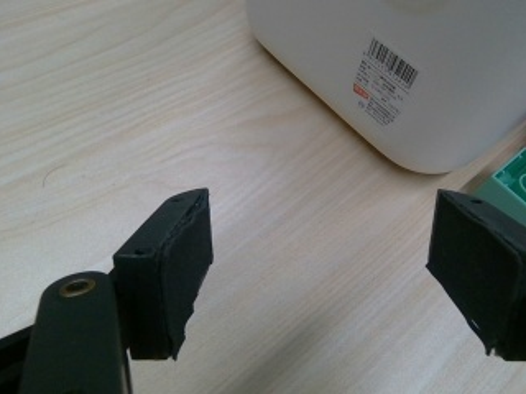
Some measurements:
Does the label @ (385, 76) fit in 2in of space side to side? yes
The label @ (385, 76) is how far from the camera? 5.9in
